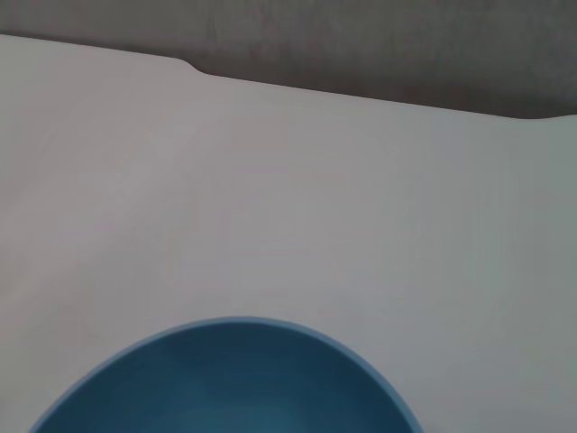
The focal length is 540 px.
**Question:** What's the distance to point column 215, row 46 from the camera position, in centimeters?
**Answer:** 59.0 centimeters

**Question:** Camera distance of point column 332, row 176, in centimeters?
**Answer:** 42.2 centimeters

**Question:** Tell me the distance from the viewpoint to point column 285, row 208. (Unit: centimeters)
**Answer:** 39.3 centimeters

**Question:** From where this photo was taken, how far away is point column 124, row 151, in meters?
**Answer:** 0.471 meters

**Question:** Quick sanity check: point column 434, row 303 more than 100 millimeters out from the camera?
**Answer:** Yes

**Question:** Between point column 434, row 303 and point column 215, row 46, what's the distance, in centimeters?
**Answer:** 39.6 centimeters

